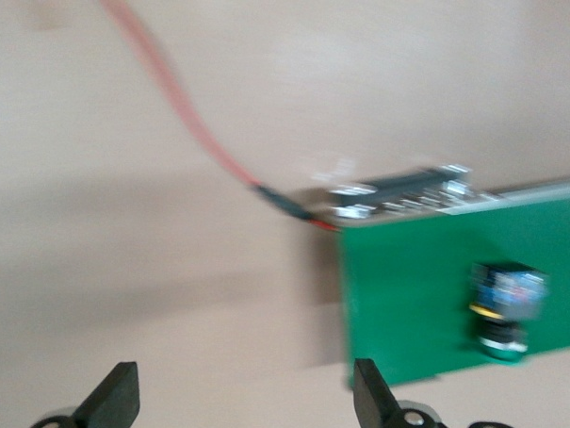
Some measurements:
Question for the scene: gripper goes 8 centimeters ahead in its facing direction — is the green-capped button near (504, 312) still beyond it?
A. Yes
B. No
A
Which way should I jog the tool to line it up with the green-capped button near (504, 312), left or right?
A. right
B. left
A
